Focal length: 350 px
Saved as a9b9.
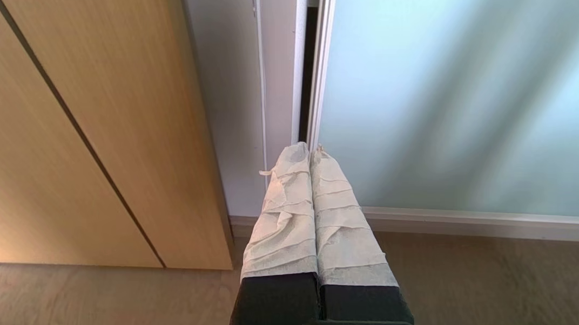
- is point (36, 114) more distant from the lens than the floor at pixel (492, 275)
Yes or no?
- No
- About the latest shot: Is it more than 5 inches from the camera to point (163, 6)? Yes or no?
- Yes
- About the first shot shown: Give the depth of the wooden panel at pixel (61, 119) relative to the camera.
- About 16.0 inches
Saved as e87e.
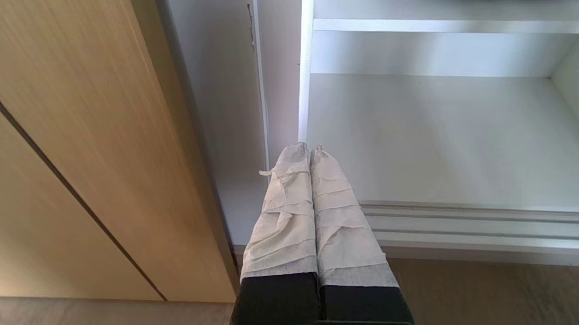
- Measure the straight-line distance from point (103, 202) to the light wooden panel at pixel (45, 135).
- About 4.6 inches
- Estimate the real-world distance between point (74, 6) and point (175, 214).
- About 10.4 inches
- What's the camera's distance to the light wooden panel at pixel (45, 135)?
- About 12.9 inches
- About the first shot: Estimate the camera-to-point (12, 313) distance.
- About 27.1 inches
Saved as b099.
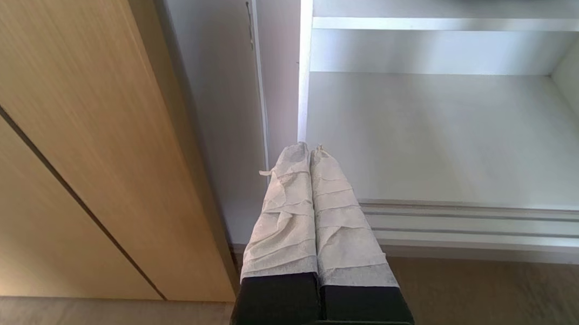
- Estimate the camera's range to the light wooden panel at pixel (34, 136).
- About 12.8 inches
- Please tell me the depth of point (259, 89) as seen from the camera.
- About 16.7 inches
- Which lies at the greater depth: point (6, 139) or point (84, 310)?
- Point (84, 310)
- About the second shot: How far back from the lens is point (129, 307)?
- About 27.5 inches
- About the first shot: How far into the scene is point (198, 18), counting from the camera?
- About 16.6 inches
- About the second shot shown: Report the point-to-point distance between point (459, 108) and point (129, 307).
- About 37.0 inches
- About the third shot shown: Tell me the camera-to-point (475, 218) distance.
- About 30.5 inches
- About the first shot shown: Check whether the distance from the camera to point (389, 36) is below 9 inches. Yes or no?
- No
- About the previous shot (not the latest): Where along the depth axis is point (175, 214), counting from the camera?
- About 17.1 inches
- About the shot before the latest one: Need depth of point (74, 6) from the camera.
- About 9.1 inches
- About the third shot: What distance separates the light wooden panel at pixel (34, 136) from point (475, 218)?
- About 31.4 inches
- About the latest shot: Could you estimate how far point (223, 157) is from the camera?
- About 20.4 inches
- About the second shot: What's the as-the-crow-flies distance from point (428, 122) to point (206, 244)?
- About 27.2 inches
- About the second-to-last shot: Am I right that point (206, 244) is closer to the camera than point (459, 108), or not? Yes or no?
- Yes
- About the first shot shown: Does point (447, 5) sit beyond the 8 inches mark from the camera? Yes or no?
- Yes
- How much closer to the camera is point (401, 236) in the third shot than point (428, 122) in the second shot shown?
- 7.8 inches
